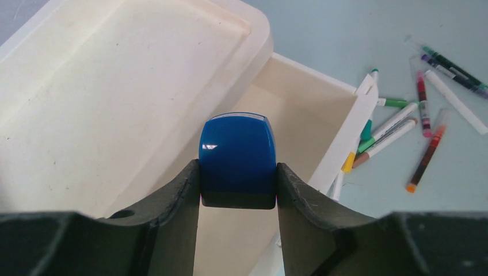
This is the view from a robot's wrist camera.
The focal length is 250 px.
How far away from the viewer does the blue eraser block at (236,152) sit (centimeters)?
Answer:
~13.1 cm.
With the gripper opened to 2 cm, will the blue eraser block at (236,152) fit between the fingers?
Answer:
No.
